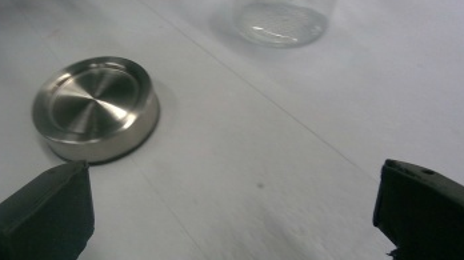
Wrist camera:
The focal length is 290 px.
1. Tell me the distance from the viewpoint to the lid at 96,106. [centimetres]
16.7
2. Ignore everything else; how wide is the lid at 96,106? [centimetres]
6.7
